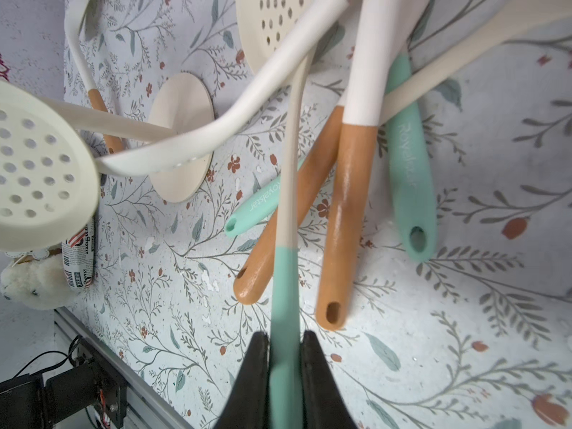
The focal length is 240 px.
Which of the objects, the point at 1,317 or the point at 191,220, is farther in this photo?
the point at 1,317

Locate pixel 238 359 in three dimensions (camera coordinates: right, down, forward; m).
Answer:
(-0.046, 0.131, 0.236)

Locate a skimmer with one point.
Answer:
[284,290]

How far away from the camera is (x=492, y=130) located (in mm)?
126

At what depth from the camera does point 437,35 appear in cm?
13.8

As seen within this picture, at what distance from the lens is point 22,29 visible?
0.542 m

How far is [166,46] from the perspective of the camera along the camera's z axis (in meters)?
0.299

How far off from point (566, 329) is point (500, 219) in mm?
54

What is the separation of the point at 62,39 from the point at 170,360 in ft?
2.577

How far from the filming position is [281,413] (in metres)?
0.067

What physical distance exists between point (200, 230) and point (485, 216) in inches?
9.68

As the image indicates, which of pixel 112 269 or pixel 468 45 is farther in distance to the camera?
pixel 112 269

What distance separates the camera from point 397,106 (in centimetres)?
13.6

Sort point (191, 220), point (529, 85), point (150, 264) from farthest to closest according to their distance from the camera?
point (150, 264), point (191, 220), point (529, 85)

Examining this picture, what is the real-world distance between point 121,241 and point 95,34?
0.365m

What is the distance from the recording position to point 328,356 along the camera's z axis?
18.6 cm

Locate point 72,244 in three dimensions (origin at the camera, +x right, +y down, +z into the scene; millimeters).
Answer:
(-372, 49, 413)

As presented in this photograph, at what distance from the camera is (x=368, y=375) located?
0.170 meters
